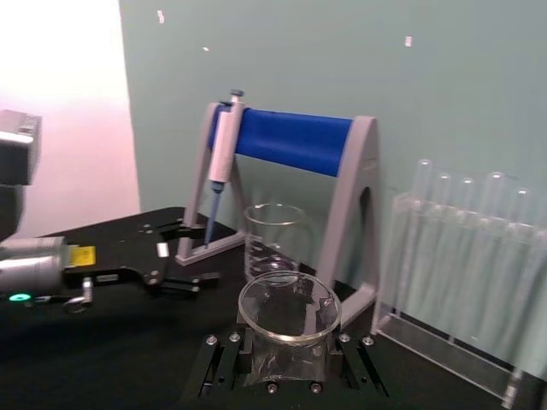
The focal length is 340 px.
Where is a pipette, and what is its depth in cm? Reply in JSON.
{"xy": [228, 123], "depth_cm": 47.9}
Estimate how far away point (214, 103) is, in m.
0.53
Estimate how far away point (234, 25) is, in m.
0.59
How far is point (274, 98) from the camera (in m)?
0.56
